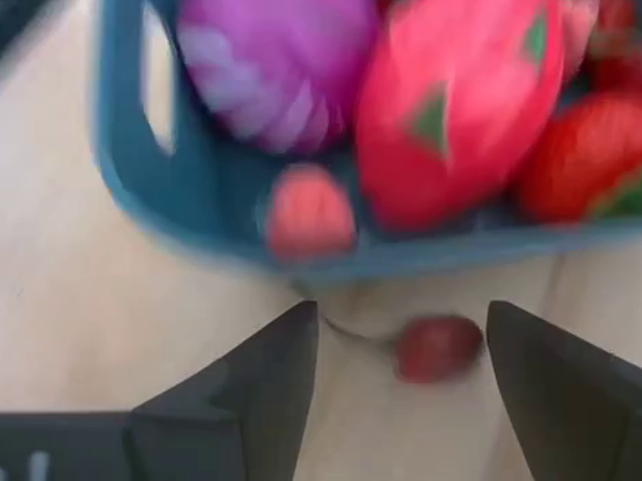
How far are the gripper fingertips from the red berry at (439, 346)? Reply in plain English.
The red berry at (439, 346) lies roughly 1.1 cm from the fingertips.
